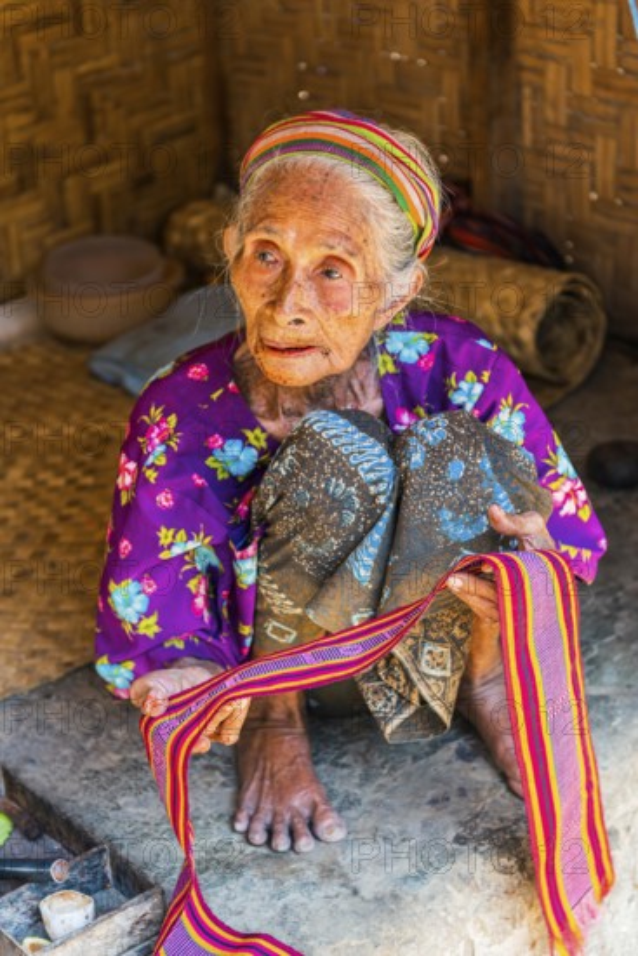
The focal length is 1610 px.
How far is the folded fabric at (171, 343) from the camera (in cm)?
381.2
